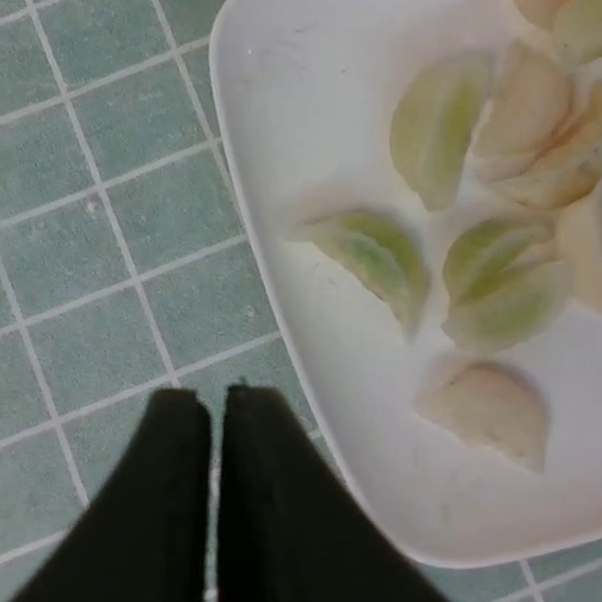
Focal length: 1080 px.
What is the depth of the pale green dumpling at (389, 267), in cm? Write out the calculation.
Physical size: about 4.5 cm
Opposite edges: (330, 216), (425, 298)
Size in the image = sqrt((425 - 330)^2 + (298 - 216)^2) = 125 px
Distance = focal length * physical size / size in the image = 1080 * 4.5 / 125 = 38.9 cm
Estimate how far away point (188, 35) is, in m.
0.43
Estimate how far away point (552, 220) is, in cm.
39.1
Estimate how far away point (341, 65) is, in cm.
41.6
